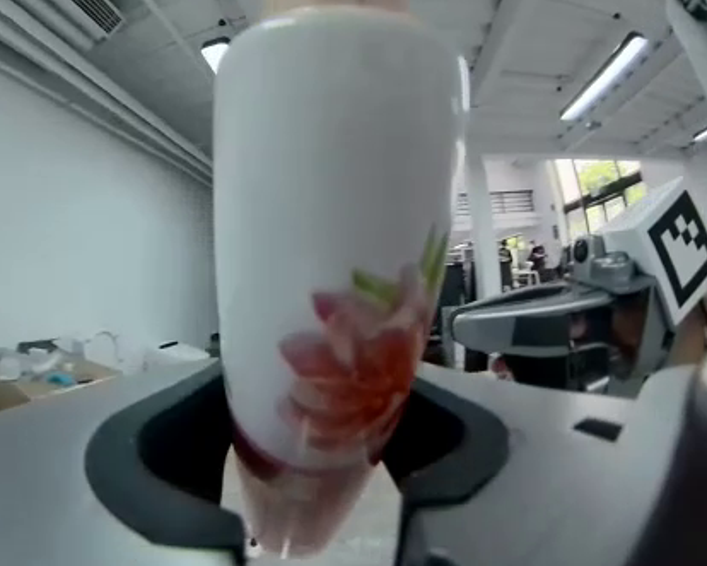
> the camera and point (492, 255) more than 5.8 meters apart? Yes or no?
No.
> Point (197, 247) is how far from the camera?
3.12 meters.
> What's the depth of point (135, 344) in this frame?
2.05 meters.
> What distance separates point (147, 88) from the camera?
1.45 meters.
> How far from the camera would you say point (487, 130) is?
3.04 meters.
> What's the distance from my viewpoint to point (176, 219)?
2.64 meters.
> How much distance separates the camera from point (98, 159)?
1.39 meters.
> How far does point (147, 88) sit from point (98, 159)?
0.84 meters.
